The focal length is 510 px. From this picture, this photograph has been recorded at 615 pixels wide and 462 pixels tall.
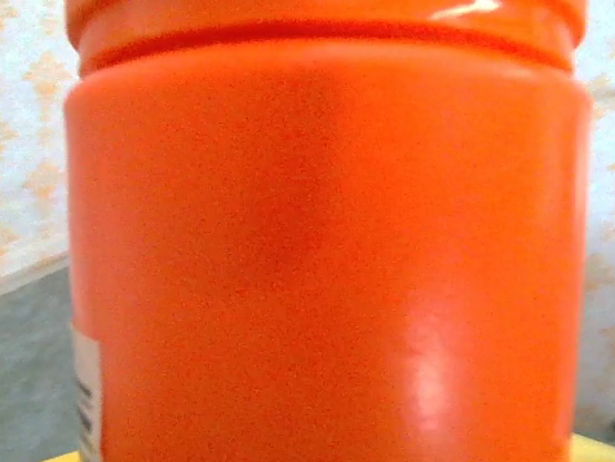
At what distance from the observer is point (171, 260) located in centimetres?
4.7

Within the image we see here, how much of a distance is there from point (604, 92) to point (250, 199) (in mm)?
596

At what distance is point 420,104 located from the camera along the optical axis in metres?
0.044

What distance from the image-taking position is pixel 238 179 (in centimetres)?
4.5

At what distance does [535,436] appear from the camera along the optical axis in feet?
0.167

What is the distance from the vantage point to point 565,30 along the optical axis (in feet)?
0.171

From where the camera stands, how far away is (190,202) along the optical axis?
46 mm

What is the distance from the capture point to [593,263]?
57.5 centimetres

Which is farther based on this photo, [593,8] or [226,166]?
[593,8]

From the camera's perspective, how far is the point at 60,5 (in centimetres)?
57.5

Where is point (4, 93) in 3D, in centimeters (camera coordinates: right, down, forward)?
(-31.8, -14.4, 54.2)

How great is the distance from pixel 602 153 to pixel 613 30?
124mm

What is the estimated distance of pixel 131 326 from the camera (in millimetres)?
49

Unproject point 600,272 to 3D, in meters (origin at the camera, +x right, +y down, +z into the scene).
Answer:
(0.339, 0.048, 0.575)

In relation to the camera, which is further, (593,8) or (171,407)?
(593,8)

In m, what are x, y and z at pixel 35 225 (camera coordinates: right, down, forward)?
(-0.338, -0.006, 0.637)

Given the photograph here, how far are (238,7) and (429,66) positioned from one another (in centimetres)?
1.8
